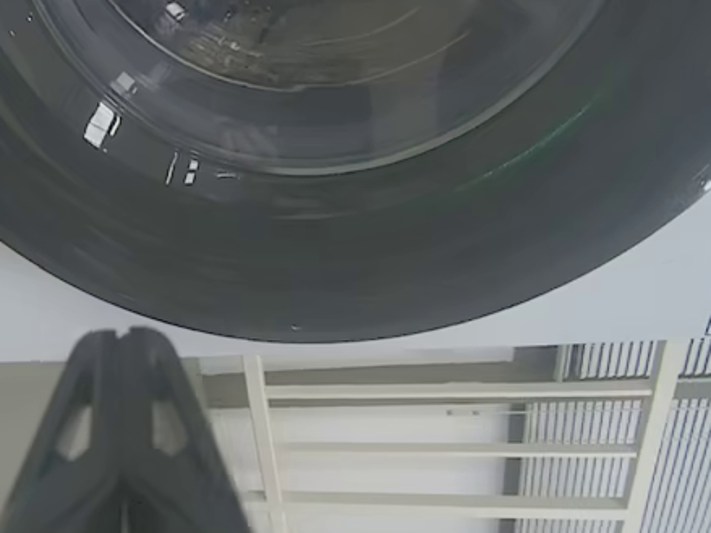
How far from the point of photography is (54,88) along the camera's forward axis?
36.8 cm

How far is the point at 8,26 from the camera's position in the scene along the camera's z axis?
1.132 feet

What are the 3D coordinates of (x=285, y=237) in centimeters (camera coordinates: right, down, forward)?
(-3.5, -1.5, 41.4)

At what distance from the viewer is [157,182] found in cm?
39.9

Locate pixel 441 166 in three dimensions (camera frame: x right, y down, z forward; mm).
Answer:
(41, -49, 409)

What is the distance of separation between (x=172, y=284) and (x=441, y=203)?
14.3cm

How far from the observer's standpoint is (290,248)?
1.363 feet

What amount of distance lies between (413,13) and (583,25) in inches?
3.02

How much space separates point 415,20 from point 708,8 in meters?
0.123

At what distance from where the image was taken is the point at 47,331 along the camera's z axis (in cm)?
49.8

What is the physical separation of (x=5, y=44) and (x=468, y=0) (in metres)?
0.225

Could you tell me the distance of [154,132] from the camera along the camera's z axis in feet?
1.329

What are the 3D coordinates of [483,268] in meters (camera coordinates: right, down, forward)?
(0.061, 0.000, 0.424)

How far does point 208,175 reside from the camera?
1.333 feet

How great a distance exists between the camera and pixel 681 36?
375mm

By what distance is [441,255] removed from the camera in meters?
0.421

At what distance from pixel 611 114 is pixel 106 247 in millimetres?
248
